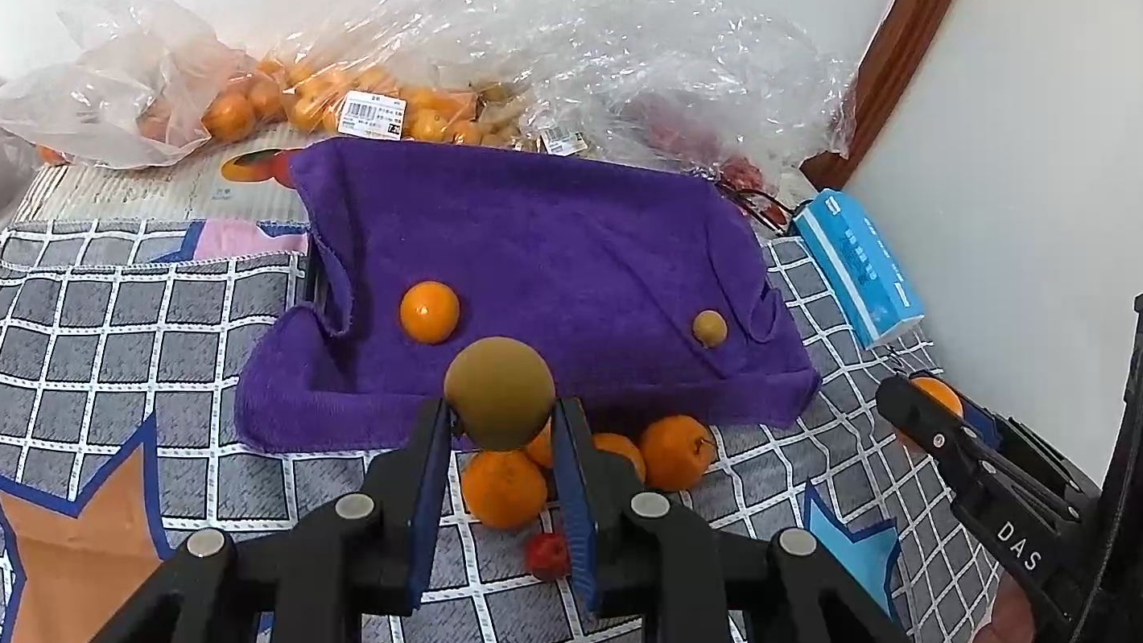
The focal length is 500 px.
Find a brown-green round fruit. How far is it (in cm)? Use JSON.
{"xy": [500, 393], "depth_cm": 11.2}
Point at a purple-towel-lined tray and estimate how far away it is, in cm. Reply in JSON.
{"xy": [548, 244], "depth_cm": 35.8}
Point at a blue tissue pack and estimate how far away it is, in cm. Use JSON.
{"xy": [862, 260], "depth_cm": 37.3}
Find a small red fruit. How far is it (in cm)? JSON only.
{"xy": [548, 554], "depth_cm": 20.7}
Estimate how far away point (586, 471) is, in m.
0.085
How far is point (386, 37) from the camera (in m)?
0.354
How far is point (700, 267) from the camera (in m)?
0.384
